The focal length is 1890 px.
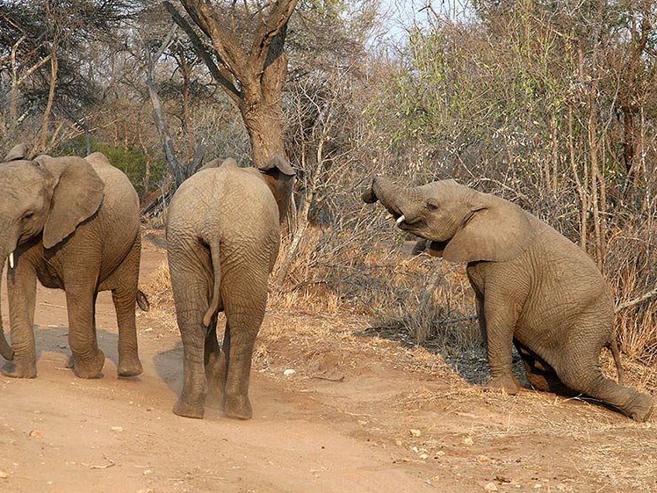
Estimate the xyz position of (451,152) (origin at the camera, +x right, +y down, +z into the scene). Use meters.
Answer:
(1.26, -0.96, 19.35)

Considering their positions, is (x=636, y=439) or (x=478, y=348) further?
(x=478, y=348)

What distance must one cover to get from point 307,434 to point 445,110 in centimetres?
770

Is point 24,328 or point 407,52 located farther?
point 407,52

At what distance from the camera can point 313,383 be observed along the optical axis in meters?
16.3

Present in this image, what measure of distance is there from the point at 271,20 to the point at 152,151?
2409cm

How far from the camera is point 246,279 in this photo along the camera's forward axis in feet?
39.7

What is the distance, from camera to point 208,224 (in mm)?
11698

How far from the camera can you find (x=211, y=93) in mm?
44226

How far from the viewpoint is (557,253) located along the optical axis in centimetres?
1424

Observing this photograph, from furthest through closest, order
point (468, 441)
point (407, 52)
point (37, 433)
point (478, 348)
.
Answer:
point (407, 52), point (478, 348), point (468, 441), point (37, 433)

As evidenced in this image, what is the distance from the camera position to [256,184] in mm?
12275

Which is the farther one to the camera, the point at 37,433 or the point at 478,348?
the point at 478,348

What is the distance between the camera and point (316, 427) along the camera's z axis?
12.9m

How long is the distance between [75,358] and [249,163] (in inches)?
672

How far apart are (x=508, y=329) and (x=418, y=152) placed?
6370mm

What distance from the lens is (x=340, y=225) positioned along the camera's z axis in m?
23.2

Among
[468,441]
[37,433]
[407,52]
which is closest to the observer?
[37,433]

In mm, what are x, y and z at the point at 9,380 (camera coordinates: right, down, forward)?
(-2266, 954, 13445)

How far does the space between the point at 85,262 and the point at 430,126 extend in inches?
275

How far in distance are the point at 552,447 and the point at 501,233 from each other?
2.53 m

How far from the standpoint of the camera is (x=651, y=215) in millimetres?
16788

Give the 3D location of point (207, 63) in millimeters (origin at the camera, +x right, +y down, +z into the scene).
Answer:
(-1602, -2424, 25129)
